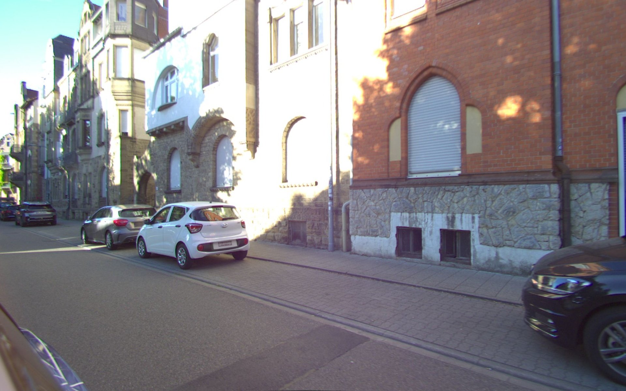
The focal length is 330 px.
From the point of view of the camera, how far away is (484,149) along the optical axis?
21.2ft

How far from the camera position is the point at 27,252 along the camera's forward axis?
35.9 feet

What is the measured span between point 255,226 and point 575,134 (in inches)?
348

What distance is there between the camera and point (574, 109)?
567 centimetres

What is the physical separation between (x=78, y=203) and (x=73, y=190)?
2645 millimetres

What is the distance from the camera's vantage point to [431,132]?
7.30 meters

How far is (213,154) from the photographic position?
44.1 feet

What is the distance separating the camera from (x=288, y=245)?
33.8 feet

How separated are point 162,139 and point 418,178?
1359 centimetres

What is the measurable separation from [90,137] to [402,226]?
83.7 ft

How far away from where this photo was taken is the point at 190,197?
1455cm

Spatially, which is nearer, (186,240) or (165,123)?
(186,240)

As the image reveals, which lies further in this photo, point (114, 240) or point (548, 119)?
point (114, 240)

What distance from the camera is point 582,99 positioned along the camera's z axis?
5655mm

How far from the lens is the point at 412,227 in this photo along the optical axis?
7289mm

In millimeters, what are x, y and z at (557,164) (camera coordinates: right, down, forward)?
(4395, -509, 5743)

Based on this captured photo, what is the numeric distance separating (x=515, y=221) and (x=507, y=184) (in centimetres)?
67

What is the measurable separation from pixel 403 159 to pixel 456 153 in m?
1.15

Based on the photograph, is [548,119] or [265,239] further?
[265,239]

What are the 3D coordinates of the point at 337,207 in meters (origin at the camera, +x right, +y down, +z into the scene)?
(0.83, 0.34, 9.05)

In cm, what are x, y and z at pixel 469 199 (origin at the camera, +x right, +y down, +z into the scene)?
(322, 10, 652)

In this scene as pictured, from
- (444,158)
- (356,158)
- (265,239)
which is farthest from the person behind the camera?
(265,239)

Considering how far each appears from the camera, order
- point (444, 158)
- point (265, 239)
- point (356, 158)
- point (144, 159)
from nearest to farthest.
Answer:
1. point (444, 158)
2. point (356, 158)
3. point (265, 239)
4. point (144, 159)
